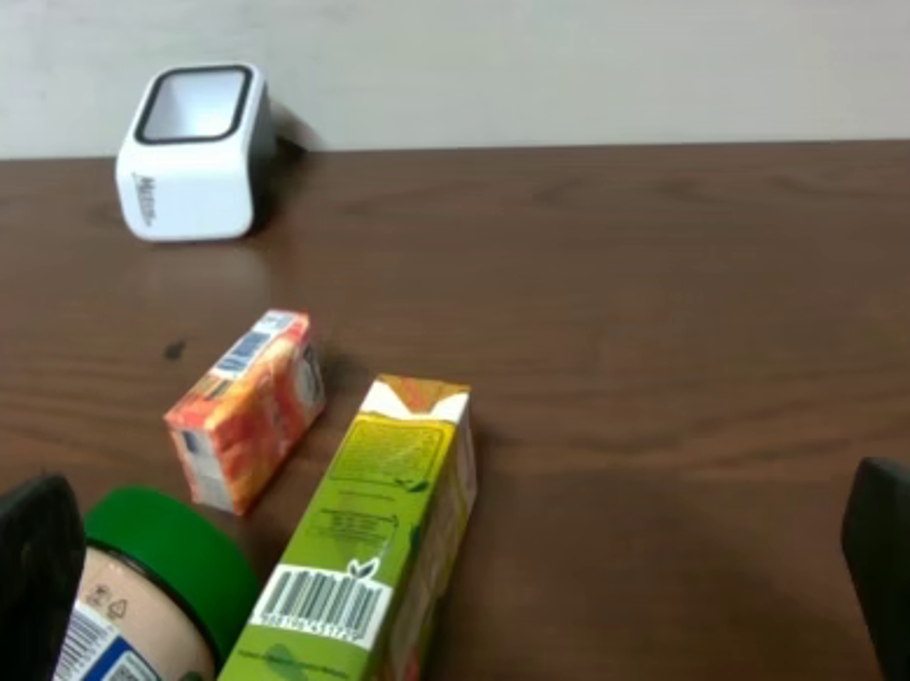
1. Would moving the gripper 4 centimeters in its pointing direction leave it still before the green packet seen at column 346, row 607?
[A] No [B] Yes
B
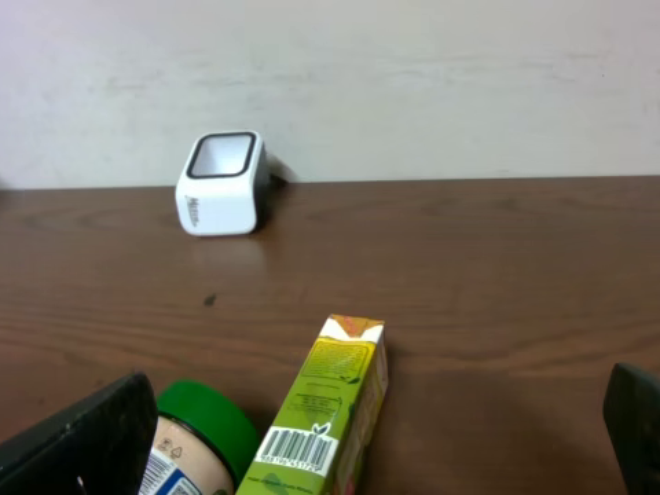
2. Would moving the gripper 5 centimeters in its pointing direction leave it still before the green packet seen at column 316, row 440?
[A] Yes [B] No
A
